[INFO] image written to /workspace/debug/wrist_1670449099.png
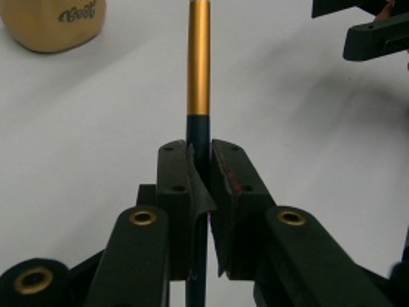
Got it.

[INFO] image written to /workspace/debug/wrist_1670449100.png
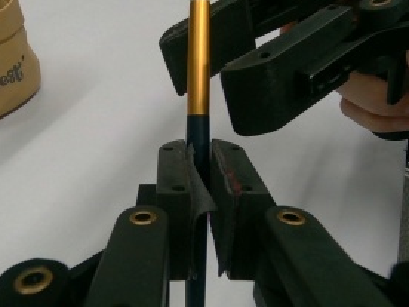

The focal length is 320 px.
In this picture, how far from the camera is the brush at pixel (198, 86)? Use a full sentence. The depth of the brush at pixel (198, 86) is 9.0 cm.
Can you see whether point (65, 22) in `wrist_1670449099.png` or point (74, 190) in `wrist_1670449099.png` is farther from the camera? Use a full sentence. Comparing point (65, 22) in `wrist_1670449099.png` with point (74, 190) in `wrist_1670449099.png`, the object at greater depth is point (65, 22) in `wrist_1670449099.png`.
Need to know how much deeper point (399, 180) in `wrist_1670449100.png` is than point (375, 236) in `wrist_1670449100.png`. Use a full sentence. Point (399, 180) in `wrist_1670449100.png` is farther from the camera than point (375, 236) in `wrist_1670449100.png` by 3.5 cm.
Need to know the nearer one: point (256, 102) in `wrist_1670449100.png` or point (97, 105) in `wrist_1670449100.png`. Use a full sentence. Of point (97, 105) in `wrist_1670449100.png` and point (256, 102) in `wrist_1670449100.png`, the one nearer the lens is point (256, 102) in `wrist_1670449100.png`.
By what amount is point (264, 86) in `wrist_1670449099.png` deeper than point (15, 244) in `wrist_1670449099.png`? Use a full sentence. The difference in camera distance, point (264, 86) in `wrist_1670449099.png` minus point (15, 244) in `wrist_1670449099.png`, is 13.7 cm.
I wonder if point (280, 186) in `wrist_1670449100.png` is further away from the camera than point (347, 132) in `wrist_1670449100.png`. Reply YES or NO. NO.
